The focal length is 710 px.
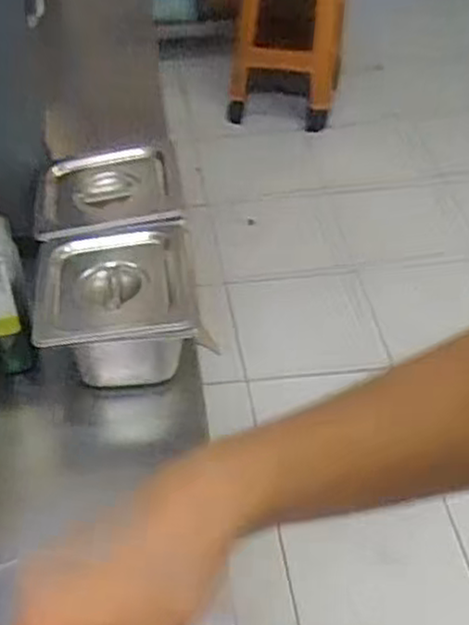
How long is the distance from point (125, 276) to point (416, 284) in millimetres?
1543

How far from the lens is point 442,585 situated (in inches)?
55.16

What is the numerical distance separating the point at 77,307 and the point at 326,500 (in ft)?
1.45

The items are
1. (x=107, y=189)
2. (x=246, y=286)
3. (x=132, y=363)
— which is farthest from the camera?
(x=246, y=286)

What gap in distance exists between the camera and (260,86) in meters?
2.73

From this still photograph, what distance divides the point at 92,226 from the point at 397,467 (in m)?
0.55

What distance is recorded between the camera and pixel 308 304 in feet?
6.98

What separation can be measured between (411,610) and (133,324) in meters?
1.01

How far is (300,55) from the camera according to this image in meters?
2.72

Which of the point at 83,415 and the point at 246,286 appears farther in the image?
the point at 246,286

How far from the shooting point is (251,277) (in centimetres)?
213.1

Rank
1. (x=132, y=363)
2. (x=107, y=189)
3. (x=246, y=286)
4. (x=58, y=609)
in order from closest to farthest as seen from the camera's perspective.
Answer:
(x=58, y=609), (x=132, y=363), (x=107, y=189), (x=246, y=286)

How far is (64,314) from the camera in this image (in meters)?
0.71

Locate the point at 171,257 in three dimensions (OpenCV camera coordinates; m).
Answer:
(-0.069, -0.054, 0.784)

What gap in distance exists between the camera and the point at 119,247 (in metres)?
0.80

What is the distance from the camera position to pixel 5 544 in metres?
0.70

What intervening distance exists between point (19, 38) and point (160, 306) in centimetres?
39.0

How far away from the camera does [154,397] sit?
0.79 m

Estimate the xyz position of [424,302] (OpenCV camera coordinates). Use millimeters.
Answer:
(540, -8, 2188)

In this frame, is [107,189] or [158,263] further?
[107,189]

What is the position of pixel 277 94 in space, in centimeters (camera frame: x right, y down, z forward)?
(13.3, -72.8, 275.5)

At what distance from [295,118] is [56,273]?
2.18 meters

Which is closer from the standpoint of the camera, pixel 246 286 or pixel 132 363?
pixel 132 363
